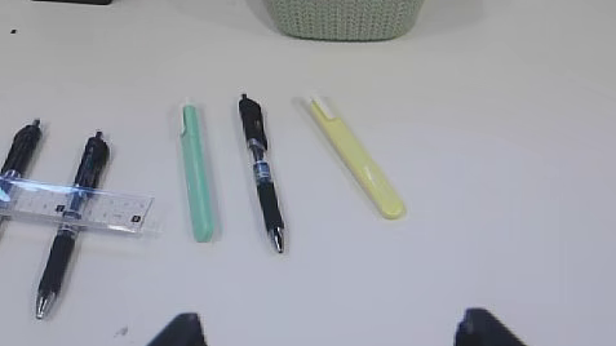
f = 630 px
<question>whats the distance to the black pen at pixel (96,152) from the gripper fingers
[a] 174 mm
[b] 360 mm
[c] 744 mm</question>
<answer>[b] 360 mm</answer>
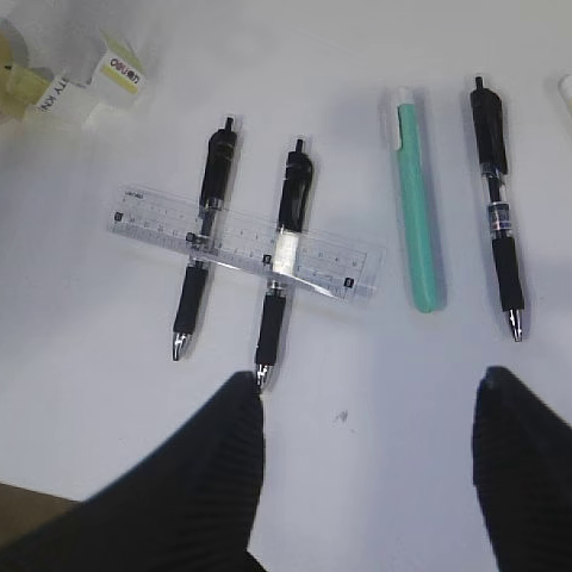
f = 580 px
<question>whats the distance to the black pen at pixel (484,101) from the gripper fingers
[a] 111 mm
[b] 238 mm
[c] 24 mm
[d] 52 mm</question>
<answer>[b] 238 mm</answer>
